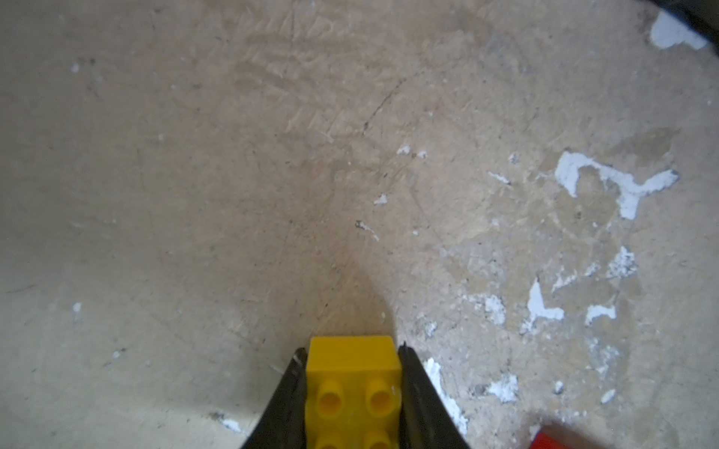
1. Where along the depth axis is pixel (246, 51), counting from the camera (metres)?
0.088
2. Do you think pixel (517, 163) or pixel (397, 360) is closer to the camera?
pixel (397, 360)
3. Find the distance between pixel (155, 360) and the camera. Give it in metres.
0.093
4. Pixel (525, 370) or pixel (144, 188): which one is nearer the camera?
pixel (144, 188)
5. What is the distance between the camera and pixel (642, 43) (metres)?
0.105
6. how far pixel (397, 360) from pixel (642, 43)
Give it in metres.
0.157
